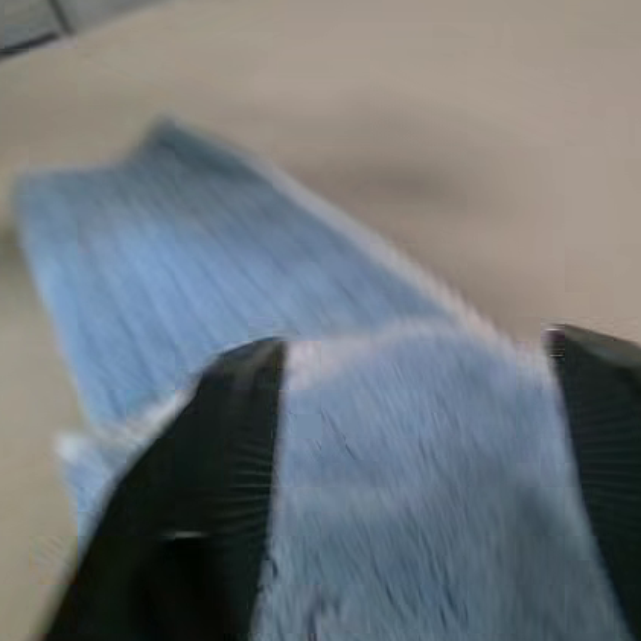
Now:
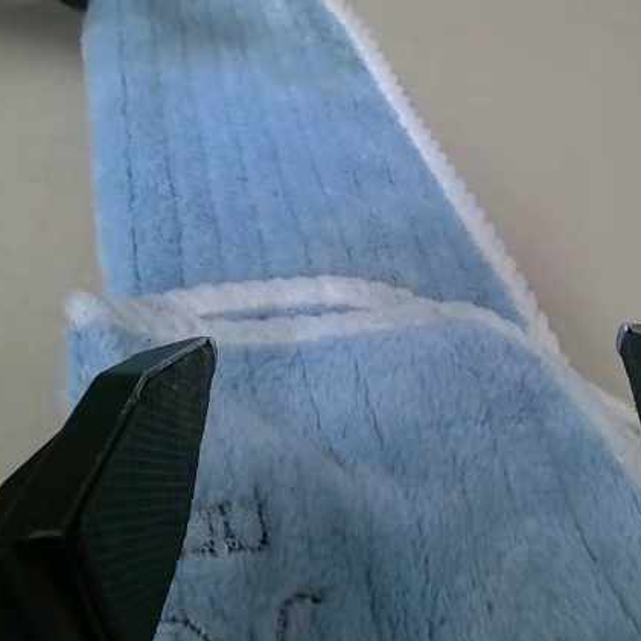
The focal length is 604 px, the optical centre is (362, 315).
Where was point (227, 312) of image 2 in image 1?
hidden
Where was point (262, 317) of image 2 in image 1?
hidden
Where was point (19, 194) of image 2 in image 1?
[9, 388]
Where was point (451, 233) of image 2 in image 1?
[378, 273]
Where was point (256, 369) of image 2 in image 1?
hidden
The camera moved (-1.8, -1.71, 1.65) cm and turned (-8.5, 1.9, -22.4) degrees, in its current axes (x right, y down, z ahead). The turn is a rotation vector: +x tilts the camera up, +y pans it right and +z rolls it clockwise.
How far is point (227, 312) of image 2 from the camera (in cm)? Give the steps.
Same point in image 1: hidden, so can't triangulate
Estimated depth: about 15.4 cm
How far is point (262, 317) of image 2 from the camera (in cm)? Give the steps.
Same point in image 1: hidden, so can't triangulate
Estimated depth: about 15.6 cm
